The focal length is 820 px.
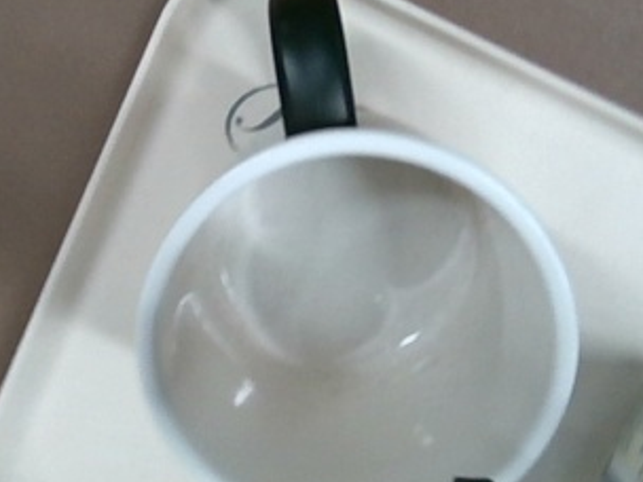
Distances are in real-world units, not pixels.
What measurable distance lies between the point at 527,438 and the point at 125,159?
0.462 ft

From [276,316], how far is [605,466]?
120 millimetres

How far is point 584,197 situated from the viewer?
0.837ft

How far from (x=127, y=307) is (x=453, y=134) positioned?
0.378 feet

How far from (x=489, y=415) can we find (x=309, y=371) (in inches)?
3.07

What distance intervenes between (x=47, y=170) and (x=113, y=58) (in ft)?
0.14

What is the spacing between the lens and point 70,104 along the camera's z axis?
0.809 feet

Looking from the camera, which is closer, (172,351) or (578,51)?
(172,351)

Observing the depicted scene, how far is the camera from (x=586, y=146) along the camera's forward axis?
9.88 inches

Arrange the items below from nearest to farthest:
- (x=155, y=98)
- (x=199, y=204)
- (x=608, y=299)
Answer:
1. (x=199, y=204)
2. (x=155, y=98)
3. (x=608, y=299)

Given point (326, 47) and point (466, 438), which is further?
point (466, 438)

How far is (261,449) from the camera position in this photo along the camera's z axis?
0.21 meters

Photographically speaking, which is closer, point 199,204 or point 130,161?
point 199,204

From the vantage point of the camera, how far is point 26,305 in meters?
0.26

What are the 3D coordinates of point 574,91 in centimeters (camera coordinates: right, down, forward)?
(7.4, -4.4, 24.7)

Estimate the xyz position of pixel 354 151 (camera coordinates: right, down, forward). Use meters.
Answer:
(0.006, -0.018, 0.163)

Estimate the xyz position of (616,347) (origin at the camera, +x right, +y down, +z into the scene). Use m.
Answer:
(0.093, 0.034, 0.268)

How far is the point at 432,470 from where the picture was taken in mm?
200

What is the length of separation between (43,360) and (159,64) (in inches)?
4.08

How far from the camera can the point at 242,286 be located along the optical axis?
10.21 inches

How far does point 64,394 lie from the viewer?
267 millimetres

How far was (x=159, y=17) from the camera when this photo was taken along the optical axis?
9.47 inches

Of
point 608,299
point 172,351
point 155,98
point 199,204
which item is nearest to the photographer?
point 199,204
